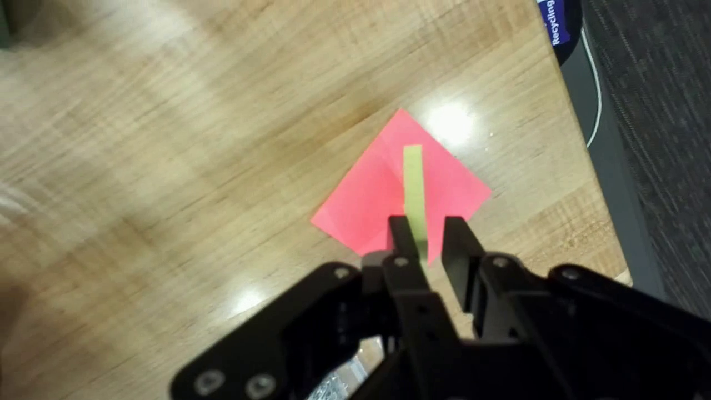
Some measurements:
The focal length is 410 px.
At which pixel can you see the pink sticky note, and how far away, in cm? column 360, row 200, 22 centimeters
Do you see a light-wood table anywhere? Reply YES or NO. YES
